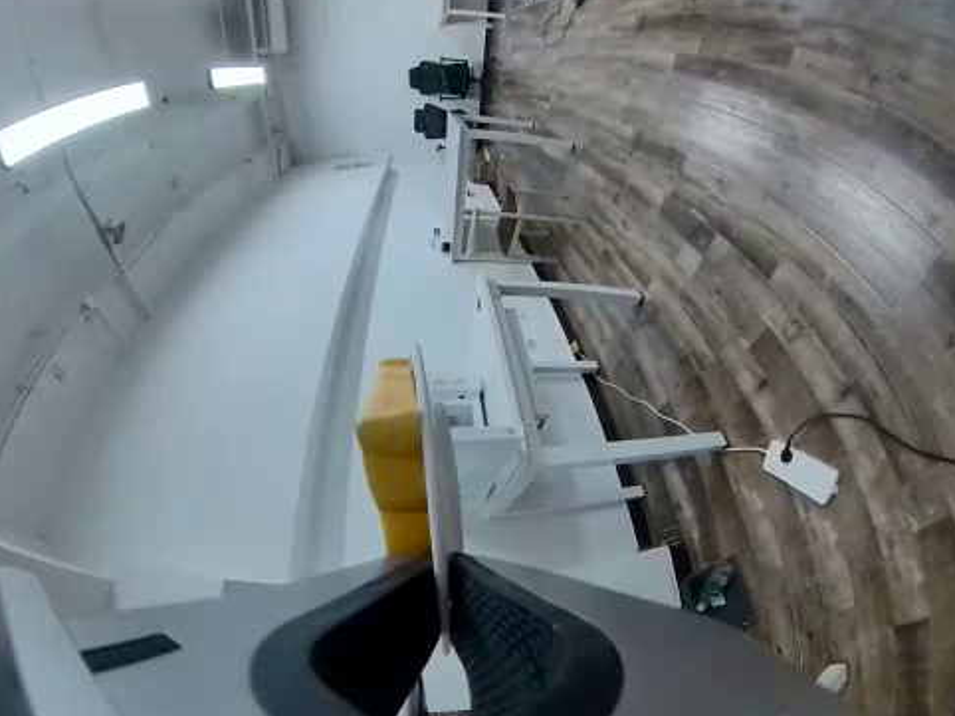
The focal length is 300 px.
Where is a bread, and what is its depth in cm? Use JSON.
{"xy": [391, 459], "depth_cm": 9.6}
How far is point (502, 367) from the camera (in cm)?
84.4
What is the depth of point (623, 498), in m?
1.19
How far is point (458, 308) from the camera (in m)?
1.89
